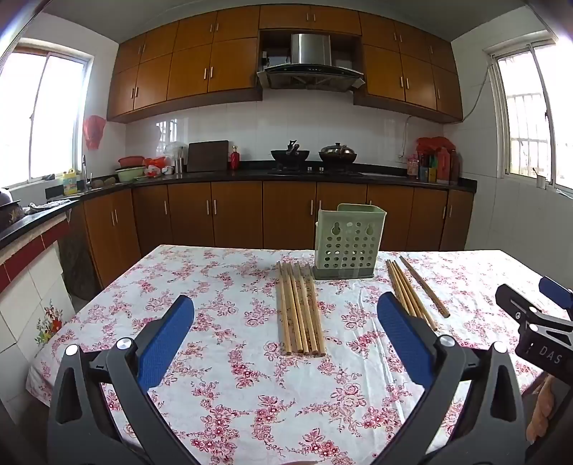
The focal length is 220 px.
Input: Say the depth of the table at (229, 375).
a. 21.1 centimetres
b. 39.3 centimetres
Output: a
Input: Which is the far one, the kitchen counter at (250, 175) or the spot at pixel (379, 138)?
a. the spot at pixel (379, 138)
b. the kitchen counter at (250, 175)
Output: a
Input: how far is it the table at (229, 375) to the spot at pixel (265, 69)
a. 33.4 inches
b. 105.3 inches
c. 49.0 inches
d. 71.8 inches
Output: d
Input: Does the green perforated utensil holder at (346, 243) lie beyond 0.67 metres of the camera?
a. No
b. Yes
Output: a
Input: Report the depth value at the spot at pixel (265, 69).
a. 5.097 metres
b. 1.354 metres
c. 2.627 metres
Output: b
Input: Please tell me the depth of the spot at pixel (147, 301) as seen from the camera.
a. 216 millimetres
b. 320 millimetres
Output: b
